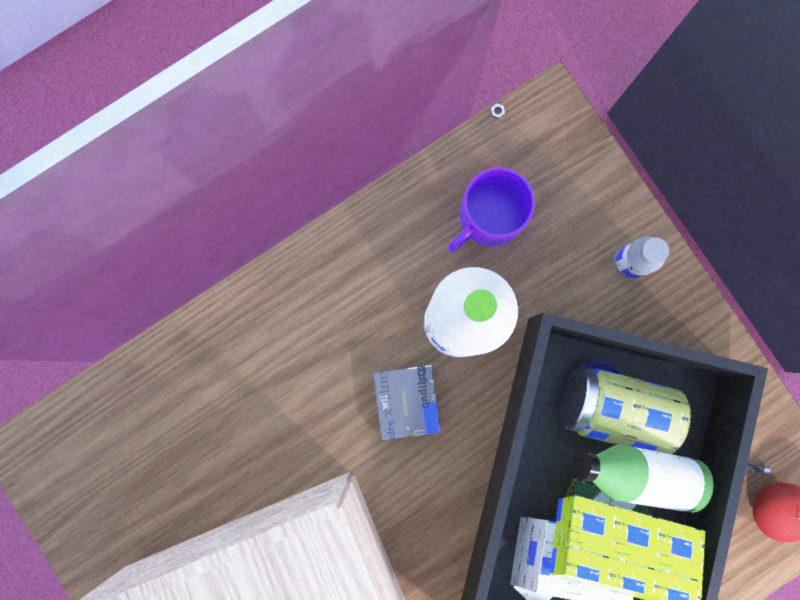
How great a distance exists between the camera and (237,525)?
103.6 cm

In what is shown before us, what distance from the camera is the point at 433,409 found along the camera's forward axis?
1.095m

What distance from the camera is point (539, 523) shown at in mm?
1002

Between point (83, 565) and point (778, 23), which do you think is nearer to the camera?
point (83, 565)

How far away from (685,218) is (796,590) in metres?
0.873

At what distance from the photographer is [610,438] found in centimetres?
102.7

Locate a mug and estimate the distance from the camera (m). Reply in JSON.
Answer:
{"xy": [494, 208], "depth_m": 1.139}

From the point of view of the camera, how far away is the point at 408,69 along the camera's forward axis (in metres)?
1.286

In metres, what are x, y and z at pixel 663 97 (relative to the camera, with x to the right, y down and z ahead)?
(0.522, -0.401, 1.773)

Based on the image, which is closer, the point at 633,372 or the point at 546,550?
the point at 546,550

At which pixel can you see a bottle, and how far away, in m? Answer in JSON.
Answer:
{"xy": [641, 257], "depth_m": 1.036}

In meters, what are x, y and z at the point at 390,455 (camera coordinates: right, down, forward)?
(-0.012, 0.195, 1.120)

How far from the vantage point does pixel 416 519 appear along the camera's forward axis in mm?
1114

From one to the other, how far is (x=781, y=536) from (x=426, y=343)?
480 millimetres

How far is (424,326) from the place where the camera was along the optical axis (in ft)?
3.713

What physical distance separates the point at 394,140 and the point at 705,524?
2.903 ft

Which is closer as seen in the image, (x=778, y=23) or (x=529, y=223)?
(x=529, y=223)

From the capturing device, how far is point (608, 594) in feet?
3.265

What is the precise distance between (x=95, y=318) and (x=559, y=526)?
88.6 cm
